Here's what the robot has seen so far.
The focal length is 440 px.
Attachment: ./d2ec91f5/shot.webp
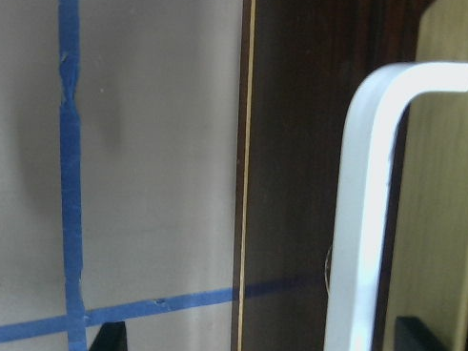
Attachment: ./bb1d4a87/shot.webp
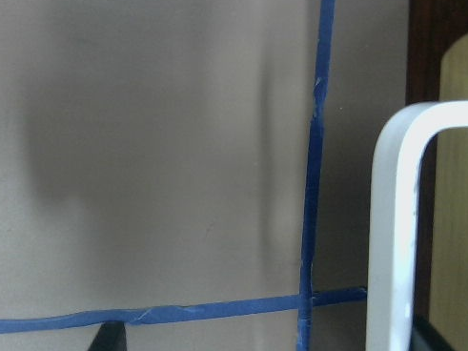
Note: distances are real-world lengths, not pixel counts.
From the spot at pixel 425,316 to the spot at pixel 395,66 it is 19.1 cm.
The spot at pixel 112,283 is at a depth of 25.9 cm.
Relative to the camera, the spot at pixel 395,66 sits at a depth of 30.7 cm.
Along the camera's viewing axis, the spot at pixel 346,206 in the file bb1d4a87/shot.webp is 30.8 cm out.
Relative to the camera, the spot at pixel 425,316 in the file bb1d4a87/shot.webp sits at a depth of 17.3 cm.
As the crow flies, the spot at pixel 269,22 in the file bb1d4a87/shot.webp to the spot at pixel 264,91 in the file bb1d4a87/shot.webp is 4.2 cm.
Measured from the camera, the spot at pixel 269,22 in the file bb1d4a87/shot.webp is 27.2 cm away.
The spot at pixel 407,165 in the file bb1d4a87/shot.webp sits 14.0 cm from the camera.
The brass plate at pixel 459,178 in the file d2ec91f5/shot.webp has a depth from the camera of 12.5 cm.
